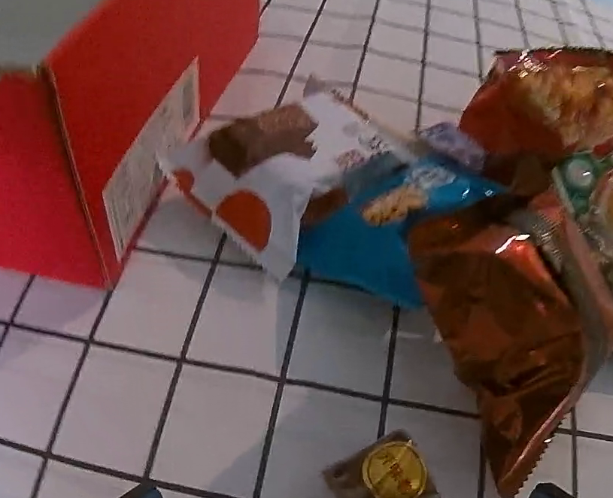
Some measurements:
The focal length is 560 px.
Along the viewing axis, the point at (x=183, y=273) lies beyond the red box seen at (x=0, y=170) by 5.7 centimetres.
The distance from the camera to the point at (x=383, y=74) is 32.8 centimetres.
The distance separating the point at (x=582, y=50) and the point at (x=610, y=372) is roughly 14.8 centimetres.
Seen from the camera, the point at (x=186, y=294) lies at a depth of 21.7 centimetres.
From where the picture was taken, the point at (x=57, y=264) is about 20.8 centimetres away.
